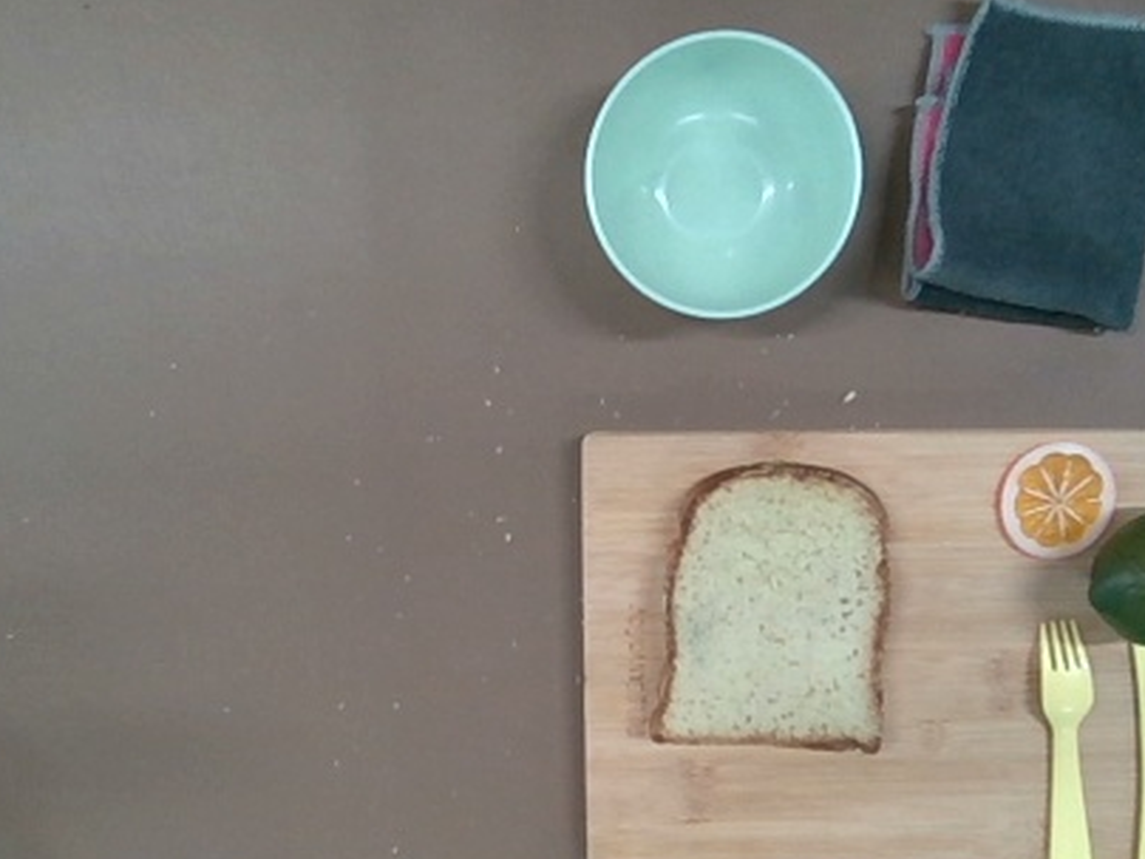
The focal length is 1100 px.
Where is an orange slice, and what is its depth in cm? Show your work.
Position in the image: (1058, 497)
Edge pixels: (999, 500), (1115, 500)
Apparent size = 1115 − 999 = 116 px
True size ≈ 5.7 cm
Depth = focal length × true size / apparent size = 1100 × 5.7 / 116 = 54.1 cm
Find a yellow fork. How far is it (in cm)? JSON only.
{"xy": [1058, 639], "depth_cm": 55.2}
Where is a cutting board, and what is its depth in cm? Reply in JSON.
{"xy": [950, 800], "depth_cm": 57.5}
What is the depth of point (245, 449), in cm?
55.4
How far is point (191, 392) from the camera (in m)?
0.549
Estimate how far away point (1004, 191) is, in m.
0.501
